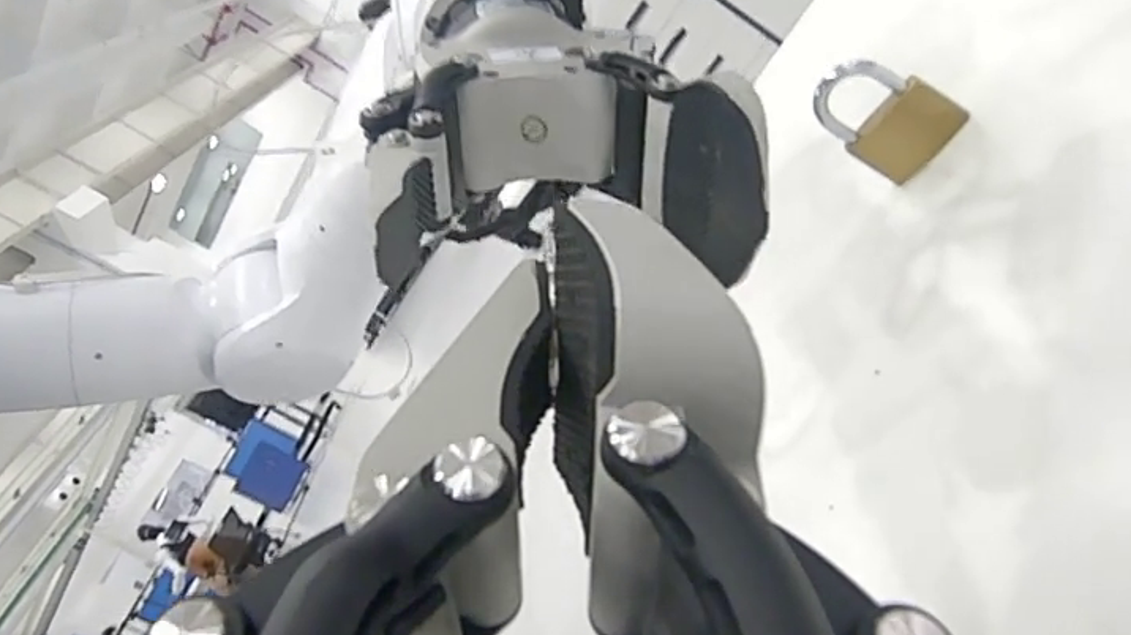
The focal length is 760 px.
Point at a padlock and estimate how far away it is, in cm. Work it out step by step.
Pixel: (907, 133)
Edge pixels: (856, 156), (909, 77)
Size in the image = sqrt((909 - 856)^2 + (156 - 77)^2) = 95 px
Physical size: about 4.0 cm
Distance from the camera = focal length * physical size / size in the image = 760 * 4.0 / 95 = 32.0 cm
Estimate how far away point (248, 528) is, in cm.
479.2
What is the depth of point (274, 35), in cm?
636.8
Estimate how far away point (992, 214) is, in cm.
28.3
